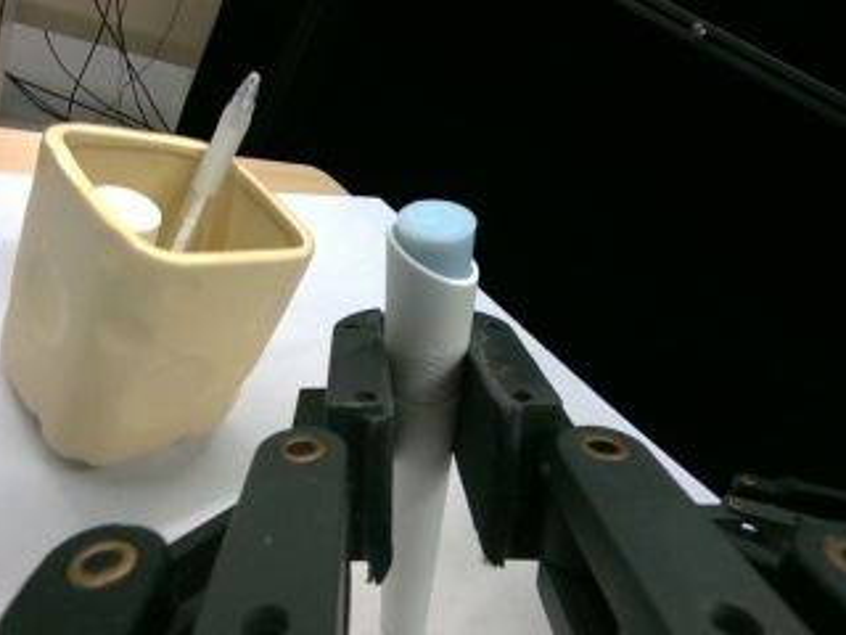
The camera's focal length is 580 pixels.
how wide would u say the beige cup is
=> It's about 97 mm across.
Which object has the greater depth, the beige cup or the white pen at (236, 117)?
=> I'd go with the white pen.
